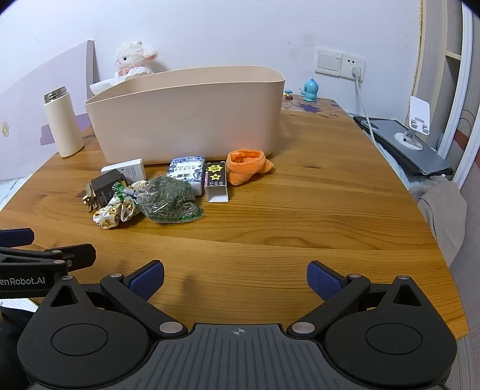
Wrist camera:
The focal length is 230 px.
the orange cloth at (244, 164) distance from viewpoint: 263 millimetres.
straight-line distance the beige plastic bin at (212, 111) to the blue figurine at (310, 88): 457 millimetres.
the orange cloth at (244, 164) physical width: 53 millimetres.
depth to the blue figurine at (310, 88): 558 millimetres.
